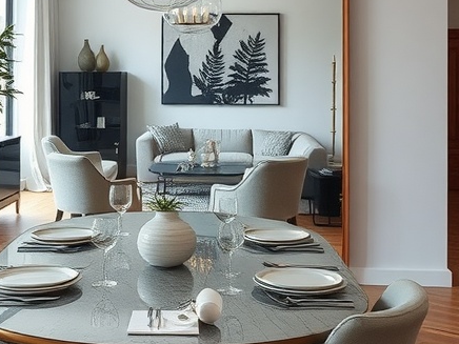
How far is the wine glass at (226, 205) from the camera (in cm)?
269.5
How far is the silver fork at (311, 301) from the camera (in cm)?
236.3
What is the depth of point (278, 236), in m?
3.13
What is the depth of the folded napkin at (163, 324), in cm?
215.5
